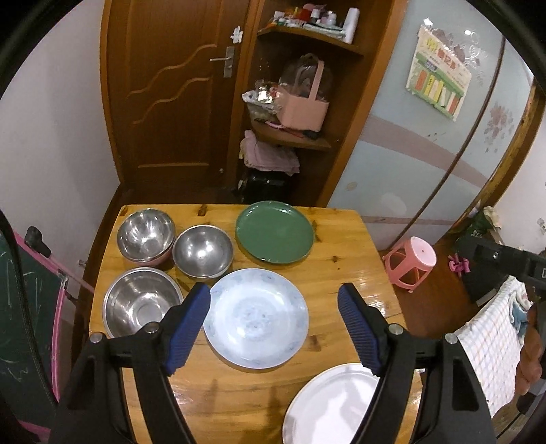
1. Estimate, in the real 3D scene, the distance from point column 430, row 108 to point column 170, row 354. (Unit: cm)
approximately 102.1 centimetres
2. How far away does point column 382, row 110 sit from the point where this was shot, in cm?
approximately 58.9 centimetres
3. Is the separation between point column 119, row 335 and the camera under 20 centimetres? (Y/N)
N
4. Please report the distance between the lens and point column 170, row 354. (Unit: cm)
approximately 6.2 centimetres
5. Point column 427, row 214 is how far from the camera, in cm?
approximately 117.4 centimetres
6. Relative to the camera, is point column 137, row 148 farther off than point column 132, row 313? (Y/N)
Y
